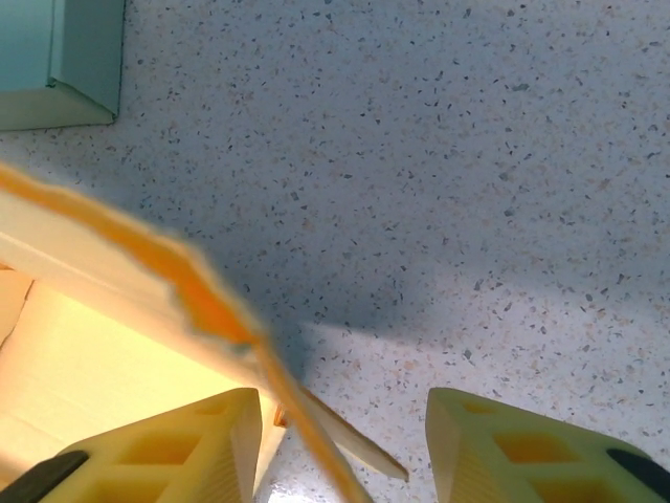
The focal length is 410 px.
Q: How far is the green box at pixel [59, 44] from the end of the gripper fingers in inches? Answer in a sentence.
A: That's about 8.2 inches.
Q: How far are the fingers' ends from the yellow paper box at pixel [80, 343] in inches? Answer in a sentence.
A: That's about 7.0 inches.
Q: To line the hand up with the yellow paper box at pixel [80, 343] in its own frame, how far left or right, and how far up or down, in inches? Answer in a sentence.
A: It's 5.3 inches left and 2.4 inches down in the gripper's frame.
